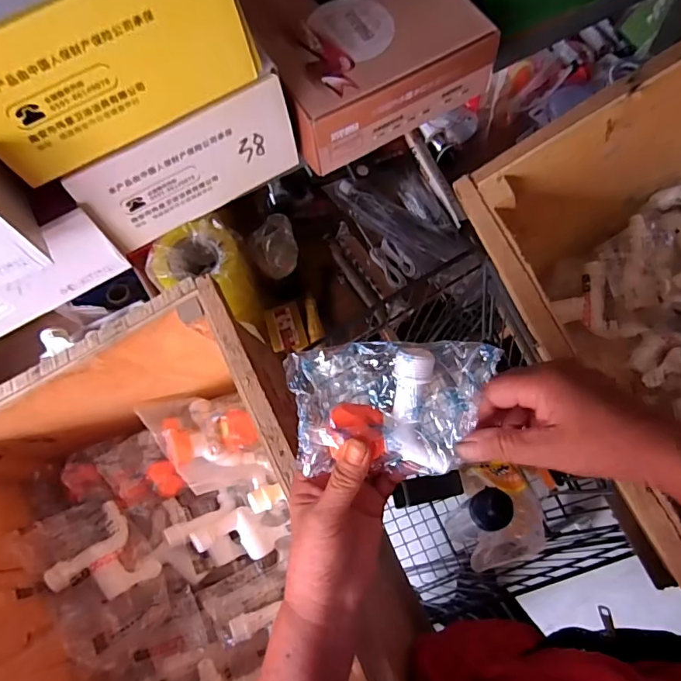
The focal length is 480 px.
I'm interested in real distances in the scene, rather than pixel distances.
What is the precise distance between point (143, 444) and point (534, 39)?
648 mm

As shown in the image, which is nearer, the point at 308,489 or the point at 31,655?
the point at 308,489

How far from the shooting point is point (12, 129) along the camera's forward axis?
0.33 meters

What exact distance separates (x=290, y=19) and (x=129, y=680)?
0.66 m

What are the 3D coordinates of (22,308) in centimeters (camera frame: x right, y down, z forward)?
(-24.9, -2.0, 41.7)

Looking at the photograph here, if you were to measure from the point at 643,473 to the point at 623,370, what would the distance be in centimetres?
35.2

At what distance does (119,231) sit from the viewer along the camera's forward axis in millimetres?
419

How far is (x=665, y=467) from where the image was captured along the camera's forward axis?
0.23m

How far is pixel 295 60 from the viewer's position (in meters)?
0.44

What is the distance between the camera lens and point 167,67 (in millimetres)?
343

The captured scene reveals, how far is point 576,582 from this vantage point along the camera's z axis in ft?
3.95

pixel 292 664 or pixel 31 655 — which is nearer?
pixel 292 664

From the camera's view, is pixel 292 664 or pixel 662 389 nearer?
pixel 292 664

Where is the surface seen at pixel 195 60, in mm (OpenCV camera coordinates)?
(-89, -174, 347)

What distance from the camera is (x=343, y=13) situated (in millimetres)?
461

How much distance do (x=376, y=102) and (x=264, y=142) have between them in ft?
0.32

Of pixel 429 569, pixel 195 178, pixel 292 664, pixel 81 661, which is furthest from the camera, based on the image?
pixel 429 569

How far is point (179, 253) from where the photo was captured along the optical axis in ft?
2.75

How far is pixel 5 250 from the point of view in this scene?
0.33 m

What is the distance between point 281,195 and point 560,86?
24.66 inches

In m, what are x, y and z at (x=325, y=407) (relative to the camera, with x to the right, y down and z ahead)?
(-0.008, 0.047, 0.316)

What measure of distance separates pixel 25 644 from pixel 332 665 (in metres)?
0.35

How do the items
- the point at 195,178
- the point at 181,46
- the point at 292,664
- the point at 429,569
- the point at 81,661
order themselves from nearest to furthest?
the point at 292,664, the point at 181,46, the point at 195,178, the point at 81,661, the point at 429,569
